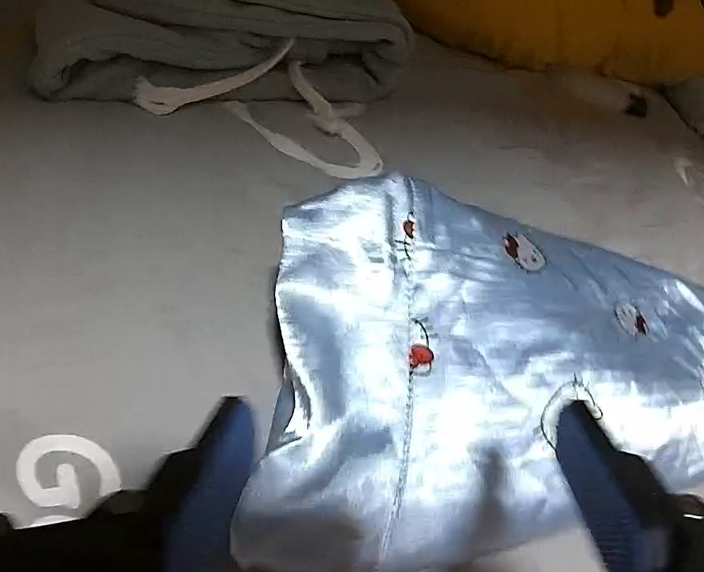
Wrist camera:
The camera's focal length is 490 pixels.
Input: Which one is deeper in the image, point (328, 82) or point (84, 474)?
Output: Point (328, 82).
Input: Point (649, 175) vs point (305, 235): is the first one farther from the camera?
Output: Yes.
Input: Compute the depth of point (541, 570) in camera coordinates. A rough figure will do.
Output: 159 mm.
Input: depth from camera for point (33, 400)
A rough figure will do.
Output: 149 mm.
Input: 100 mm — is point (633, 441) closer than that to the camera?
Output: No.
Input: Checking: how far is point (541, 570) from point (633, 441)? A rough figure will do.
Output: 64 mm.
